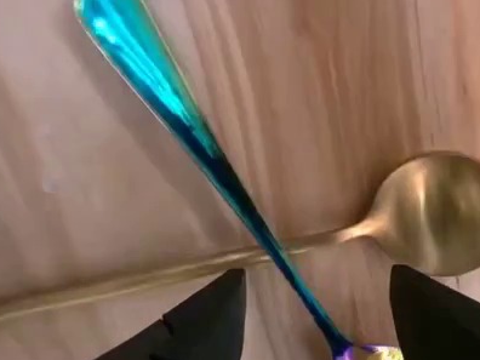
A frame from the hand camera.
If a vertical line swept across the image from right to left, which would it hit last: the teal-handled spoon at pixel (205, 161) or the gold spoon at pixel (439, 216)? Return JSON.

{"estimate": "the teal-handled spoon"}

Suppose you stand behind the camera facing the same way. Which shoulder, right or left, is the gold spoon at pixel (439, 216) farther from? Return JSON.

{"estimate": "left"}

